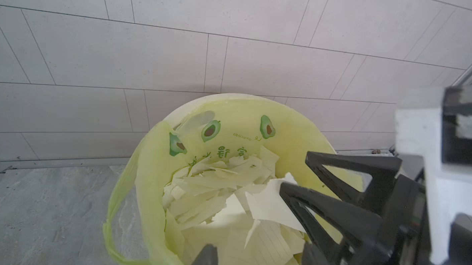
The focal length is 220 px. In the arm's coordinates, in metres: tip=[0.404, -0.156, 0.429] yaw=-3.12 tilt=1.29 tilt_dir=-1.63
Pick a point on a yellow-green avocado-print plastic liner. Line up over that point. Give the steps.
Yellow-green avocado-print plastic liner: pixel (143, 191)
Going straight down, the gripper lands: below the picture
Offset right in the picture ≈ -0.097 m
Offset up in the picture ≈ 0.101 m
Picture right, in the arm's axes = (cos(yaw), sin(yaw)) = (cos(-3.12), sin(-3.12)) = (-1.000, -0.022)
Picture up, in the arm's axes = (-sin(yaw), cos(yaw)) = (0.022, -1.000)
Move = offset right × picture right + offset up × picture up = -0.097 × (-1.000, -0.022) + 0.101 × (0.022, -1.000) = (0.099, -0.099) m
Target = tip + move = (0.404, -0.156) + (0.099, -0.099) = (0.503, -0.255) m
Length of the move = √(0.099² + (-0.099)²) = 0.140 m
Already lined up (within 0.02 m)? 0.140 ≥ 0.02, so no
